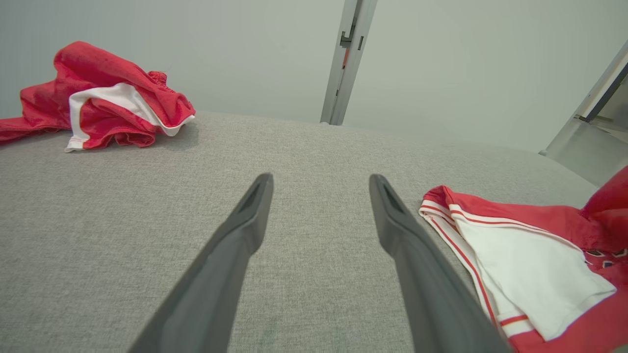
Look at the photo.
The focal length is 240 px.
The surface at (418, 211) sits 28 cm from the camera.
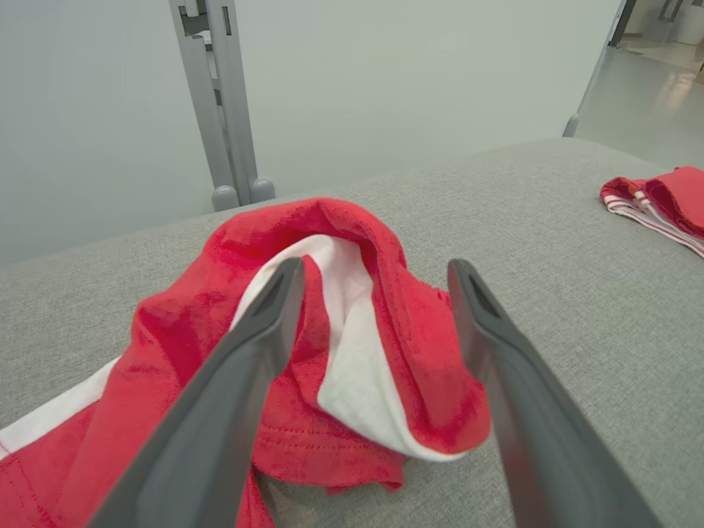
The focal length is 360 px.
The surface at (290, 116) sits 60 cm from the camera.
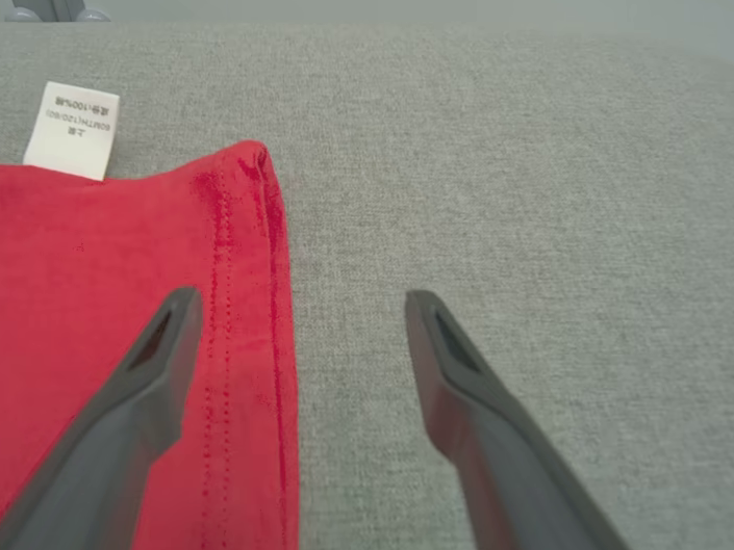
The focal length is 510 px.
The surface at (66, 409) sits 12 cm from the camera.
